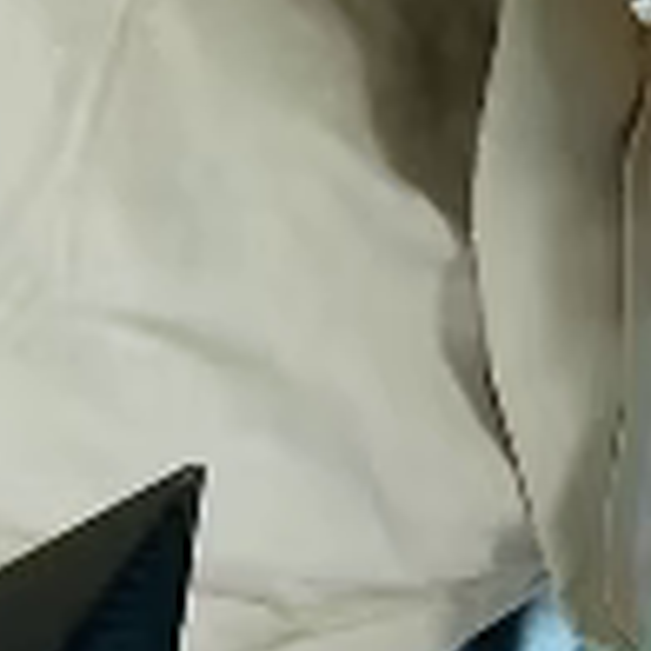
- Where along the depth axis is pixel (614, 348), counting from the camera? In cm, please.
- 34.6 centimeters
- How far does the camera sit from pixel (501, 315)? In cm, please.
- 33.3 centimeters
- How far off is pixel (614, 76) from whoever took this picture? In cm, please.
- 34.6 centimeters
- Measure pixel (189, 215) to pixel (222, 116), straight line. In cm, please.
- 2.1 centimeters
